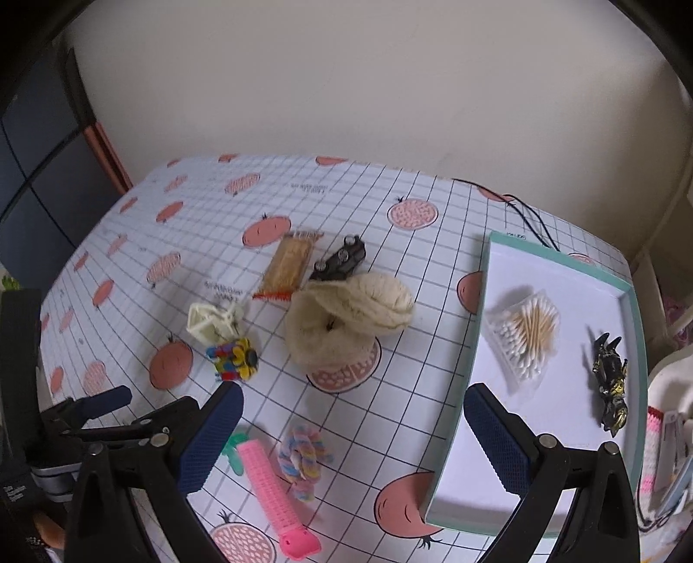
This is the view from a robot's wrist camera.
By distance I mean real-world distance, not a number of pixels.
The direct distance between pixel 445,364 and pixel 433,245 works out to 6 inches.
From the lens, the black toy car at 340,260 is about 10 inches away.
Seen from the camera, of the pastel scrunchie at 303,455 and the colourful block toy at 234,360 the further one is the colourful block toy.
